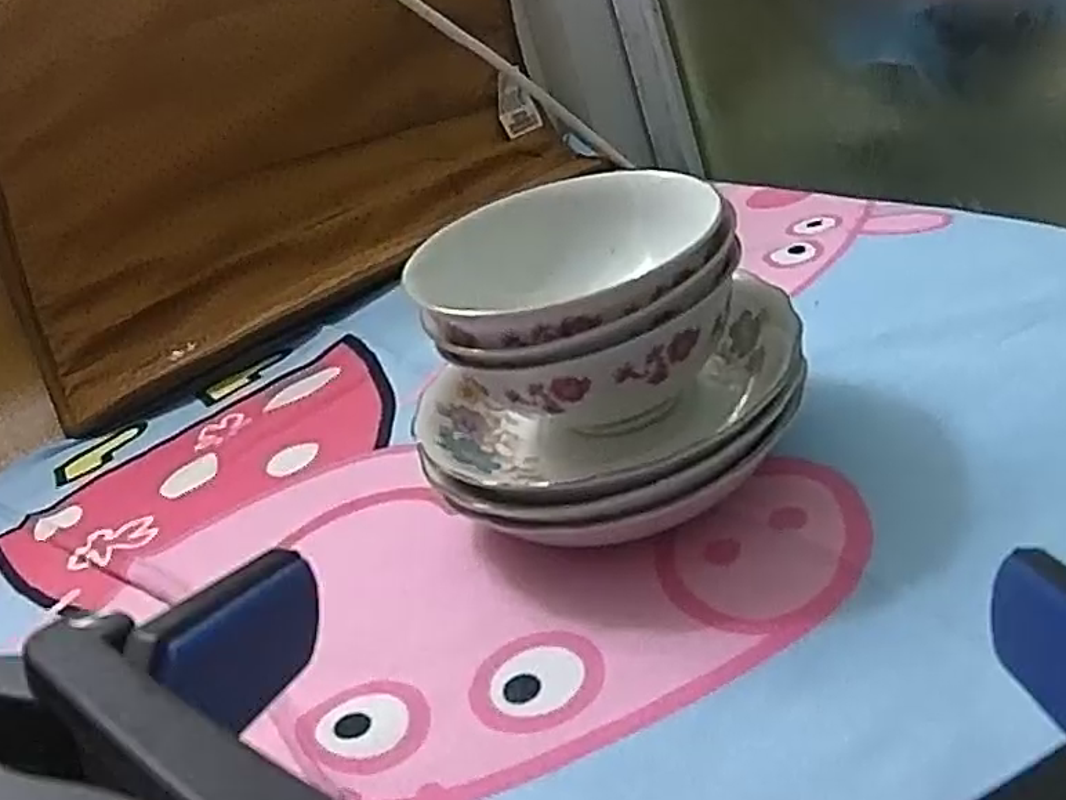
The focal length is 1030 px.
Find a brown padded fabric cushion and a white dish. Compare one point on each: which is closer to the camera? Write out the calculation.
Brown padded fabric cushion: at (214, 134), depth ≈ 57.8 cm
White dish: at (559, 259), depth ≈ 31.4 cm
Depths: 31.4 < 57.8
Closer to the camera: white dish
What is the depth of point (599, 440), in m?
0.296
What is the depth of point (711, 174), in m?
0.765
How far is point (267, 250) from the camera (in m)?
0.602
